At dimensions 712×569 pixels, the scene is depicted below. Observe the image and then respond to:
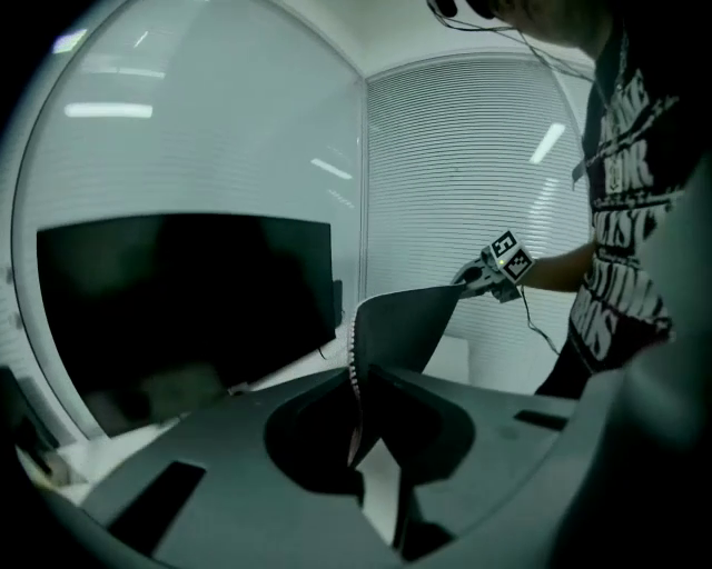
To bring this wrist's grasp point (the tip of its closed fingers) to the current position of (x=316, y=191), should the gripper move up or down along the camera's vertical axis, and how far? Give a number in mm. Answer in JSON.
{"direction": "up", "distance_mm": 428}

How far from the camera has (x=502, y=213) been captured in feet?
1.853

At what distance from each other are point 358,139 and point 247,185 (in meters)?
0.742

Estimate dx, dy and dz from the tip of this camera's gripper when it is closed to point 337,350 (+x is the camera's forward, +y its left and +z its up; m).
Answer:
(0.519, 0.087, -0.211)

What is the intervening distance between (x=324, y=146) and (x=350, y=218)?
369mm

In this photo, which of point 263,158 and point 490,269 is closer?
point 490,269

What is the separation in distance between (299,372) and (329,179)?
0.778 metres

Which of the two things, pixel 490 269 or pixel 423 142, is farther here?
pixel 423 142

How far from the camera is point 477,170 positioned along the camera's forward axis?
57.5 cm

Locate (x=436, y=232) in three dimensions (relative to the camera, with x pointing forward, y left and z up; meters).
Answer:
(0.732, -0.372, 0.240)

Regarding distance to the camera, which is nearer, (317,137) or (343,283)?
(317,137)

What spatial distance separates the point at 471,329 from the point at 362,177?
97.5 centimetres

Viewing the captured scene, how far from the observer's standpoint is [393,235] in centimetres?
84.5

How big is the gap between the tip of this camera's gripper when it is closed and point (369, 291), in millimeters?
868

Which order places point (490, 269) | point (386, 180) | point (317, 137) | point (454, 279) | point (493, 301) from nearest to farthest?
point (490, 269), point (454, 279), point (317, 137), point (493, 301), point (386, 180)

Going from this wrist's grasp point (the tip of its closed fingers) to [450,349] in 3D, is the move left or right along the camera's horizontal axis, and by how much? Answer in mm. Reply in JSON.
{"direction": "right", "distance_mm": 378}

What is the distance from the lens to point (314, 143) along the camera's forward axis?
0.560 metres

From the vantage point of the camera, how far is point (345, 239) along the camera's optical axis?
83.1cm

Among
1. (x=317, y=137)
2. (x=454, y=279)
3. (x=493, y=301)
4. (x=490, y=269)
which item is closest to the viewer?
(x=490, y=269)

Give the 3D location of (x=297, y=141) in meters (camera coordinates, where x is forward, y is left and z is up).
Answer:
(0.496, 0.224, 0.530)

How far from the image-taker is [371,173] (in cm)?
84.0

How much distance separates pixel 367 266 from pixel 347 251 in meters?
0.160

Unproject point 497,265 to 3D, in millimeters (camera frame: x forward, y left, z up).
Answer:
(270, -271, 36)

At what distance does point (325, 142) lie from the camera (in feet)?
1.985

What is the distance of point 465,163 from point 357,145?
0.582 meters

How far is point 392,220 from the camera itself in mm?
833

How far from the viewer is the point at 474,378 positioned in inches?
27.78
